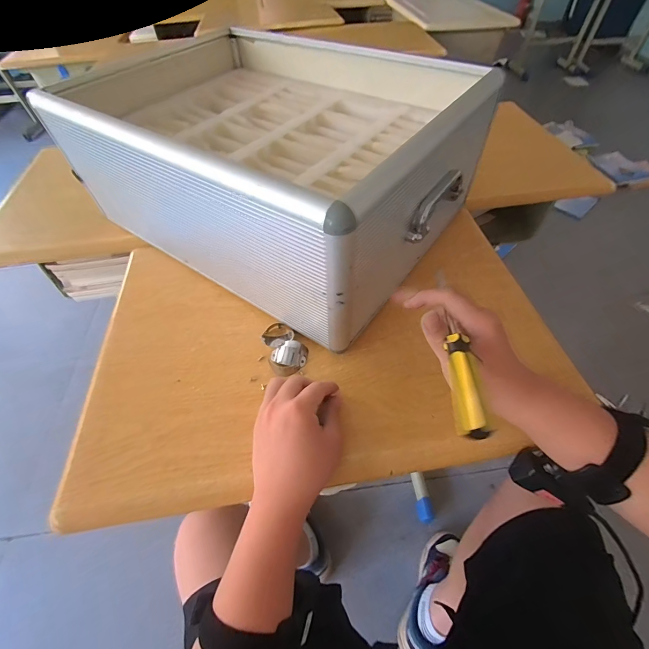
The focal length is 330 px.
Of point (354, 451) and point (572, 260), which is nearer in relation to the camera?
point (354, 451)

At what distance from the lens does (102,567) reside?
883mm

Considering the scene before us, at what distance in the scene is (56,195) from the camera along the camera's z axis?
2.087ft

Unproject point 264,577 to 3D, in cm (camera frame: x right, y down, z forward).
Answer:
(-4.5, 19.0, 24.4)

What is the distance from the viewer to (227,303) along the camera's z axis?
462mm

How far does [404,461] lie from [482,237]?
1.241 ft

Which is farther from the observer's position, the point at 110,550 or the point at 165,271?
the point at 110,550

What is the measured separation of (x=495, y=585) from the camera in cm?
55.1

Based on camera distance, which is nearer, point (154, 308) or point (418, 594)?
point (154, 308)

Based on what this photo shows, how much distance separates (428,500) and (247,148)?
932 mm

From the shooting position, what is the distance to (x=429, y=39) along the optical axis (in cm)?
112.6

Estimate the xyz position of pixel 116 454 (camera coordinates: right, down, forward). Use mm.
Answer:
(-216, 134, 337)

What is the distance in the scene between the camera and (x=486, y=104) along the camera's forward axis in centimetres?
40.8

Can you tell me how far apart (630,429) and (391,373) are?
0.21m

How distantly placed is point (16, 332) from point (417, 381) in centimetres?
183.4

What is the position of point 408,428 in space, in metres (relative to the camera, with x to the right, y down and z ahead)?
(0.091, 0.113, 0.352)

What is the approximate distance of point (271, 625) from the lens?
0.785 feet

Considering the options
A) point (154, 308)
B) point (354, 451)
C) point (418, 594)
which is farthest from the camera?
point (418, 594)

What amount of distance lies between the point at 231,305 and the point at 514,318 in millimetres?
381

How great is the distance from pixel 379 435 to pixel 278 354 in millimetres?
153

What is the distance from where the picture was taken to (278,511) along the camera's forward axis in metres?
0.26

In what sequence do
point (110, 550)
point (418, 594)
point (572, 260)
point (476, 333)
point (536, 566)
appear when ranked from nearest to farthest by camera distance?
point (476, 333), point (536, 566), point (418, 594), point (110, 550), point (572, 260)

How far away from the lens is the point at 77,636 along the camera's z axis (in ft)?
2.59
